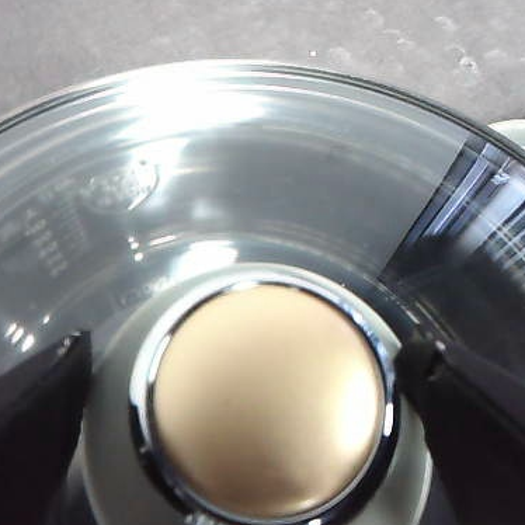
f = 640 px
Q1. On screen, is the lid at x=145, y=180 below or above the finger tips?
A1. Above.

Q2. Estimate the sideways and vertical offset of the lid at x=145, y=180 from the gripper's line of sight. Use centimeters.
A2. Left 3.7 centimetres / up 0.6 centimetres.

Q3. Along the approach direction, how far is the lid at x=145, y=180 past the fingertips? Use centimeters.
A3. 10.0 centimetres.

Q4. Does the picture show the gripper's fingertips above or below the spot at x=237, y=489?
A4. Above.

